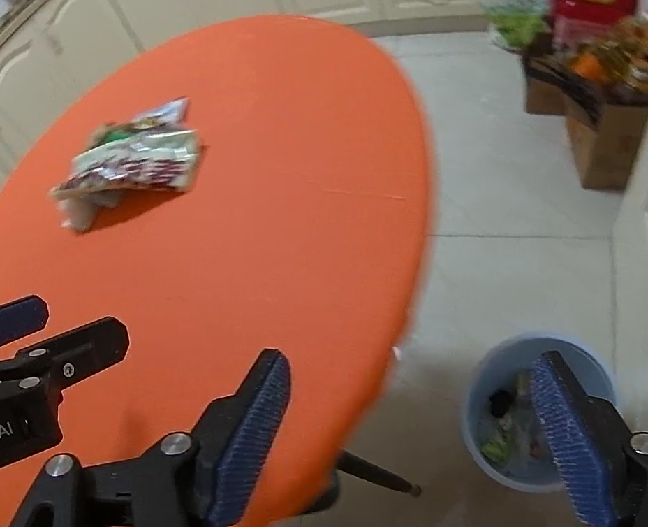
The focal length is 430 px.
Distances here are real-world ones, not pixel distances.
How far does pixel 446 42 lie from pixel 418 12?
16.3 cm

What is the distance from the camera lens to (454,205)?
1.09m

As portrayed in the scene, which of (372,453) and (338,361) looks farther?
(372,453)

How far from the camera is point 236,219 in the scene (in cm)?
28.2

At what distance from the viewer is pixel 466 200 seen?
108.4cm

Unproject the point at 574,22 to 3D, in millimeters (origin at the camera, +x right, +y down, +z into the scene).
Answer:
(649, -662, 891)

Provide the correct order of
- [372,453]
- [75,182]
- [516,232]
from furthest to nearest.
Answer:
[516,232] → [372,453] → [75,182]

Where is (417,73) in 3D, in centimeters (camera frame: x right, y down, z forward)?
(31.1, -66.8, 139.0)

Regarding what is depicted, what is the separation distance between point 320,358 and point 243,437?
13.2 centimetres

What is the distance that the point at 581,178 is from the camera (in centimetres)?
97.0

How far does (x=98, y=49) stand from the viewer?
1642 mm

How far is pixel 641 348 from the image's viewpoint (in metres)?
0.60

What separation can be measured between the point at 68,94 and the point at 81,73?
0.12 meters

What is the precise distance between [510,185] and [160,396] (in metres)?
1.06

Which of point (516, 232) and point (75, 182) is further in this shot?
point (516, 232)

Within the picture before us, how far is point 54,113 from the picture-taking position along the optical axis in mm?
1493

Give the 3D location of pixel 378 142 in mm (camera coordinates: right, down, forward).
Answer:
(34, -80, 277)

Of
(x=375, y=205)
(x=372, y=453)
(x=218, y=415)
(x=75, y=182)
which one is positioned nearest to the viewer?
(x=218, y=415)

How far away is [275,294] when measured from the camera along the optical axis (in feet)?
0.80

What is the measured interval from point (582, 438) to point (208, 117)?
0.36 meters

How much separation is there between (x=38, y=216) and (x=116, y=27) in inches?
72.60

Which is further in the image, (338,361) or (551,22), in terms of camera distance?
(551,22)

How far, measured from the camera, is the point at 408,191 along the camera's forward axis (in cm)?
24.8
